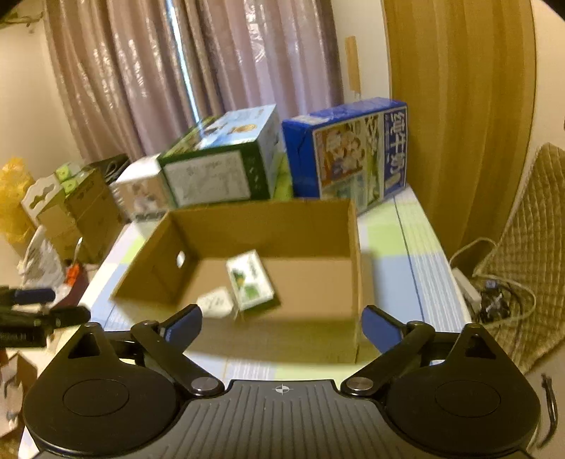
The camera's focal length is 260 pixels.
Between pixel 485,171 and pixel 410,36, which is at greater depth? Return JSON.
Answer: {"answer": "pixel 485,171"}
distance from camera to pixel 381,57, in m? Roughly is fine. Return JSON.
Answer: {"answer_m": 0.50}
So which is further, pixel 441,90 or pixel 131,98? Return JSON.
Answer: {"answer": "pixel 131,98"}
I'd like the distance from the camera to pixel 332,166. Give it in m. Roughly is fine. Return JSON.
Answer: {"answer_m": 0.46}
Give me the range from the camera to pixel 237,309. Give it in m. Roughly is fine. Return JSON.
Answer: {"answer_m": 0.42}
